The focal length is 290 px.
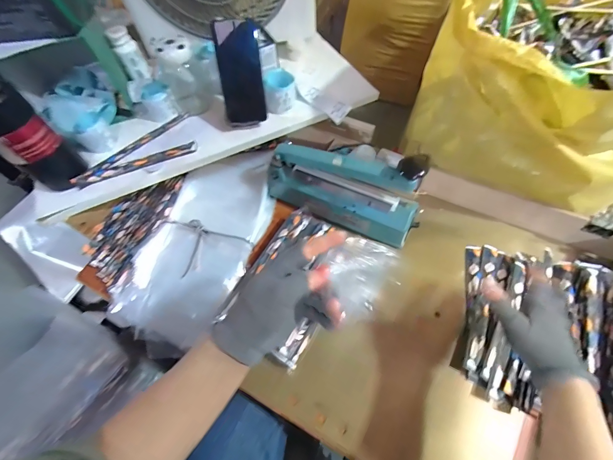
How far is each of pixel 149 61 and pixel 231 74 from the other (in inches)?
11.65

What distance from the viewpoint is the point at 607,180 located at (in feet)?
1.501

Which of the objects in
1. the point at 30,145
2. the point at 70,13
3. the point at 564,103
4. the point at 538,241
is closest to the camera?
the point at 564,103

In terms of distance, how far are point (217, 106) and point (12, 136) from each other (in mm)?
319

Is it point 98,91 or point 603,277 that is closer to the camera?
point 603,277

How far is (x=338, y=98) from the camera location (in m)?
0.620

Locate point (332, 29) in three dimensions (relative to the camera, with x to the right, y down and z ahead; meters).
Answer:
(0.151, -1.174, 1.697)

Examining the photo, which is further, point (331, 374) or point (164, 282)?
point (164, 282)

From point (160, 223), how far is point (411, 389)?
0.539 metres

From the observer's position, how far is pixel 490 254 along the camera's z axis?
0.543 m

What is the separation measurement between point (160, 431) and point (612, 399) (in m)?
0.554

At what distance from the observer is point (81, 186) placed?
514mm

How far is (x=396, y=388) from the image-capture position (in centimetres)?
44.1

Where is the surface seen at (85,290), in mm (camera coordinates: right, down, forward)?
(-588, 160, 770)

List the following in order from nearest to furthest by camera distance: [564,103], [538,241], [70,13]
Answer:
[564,103] → [70,13] → [538,241]

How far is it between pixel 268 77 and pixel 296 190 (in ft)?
0.754

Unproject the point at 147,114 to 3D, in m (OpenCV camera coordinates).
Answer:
(-0.346, -0.252, 0.630)

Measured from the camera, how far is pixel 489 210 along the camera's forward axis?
1.904 feet

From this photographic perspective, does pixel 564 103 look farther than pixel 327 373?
No

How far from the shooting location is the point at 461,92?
0.430 meters

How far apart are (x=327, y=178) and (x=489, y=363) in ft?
1.316

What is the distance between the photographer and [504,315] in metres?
0.342

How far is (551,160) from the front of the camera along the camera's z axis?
46.0 cm
